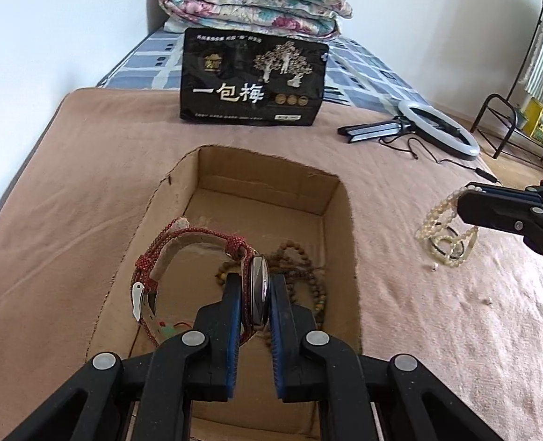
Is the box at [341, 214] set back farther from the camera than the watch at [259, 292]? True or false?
True
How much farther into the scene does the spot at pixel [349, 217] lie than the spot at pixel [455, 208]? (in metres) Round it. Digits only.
0.12
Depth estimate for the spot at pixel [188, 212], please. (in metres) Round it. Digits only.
0.30
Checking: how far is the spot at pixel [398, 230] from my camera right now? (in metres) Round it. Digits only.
0.35
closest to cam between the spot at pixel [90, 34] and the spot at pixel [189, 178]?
spot at pixel [189, 178]
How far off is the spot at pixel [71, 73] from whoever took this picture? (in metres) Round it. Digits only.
0.40
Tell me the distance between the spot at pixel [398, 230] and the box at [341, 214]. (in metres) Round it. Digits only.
0.12
